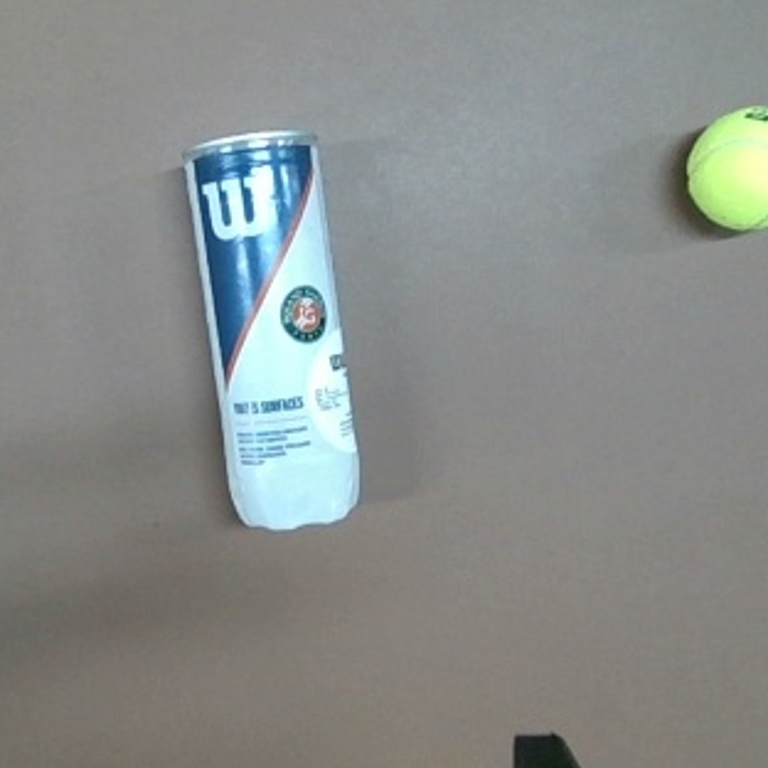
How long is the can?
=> 212 mm.
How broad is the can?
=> 71 mm.
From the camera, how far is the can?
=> 504 mm.
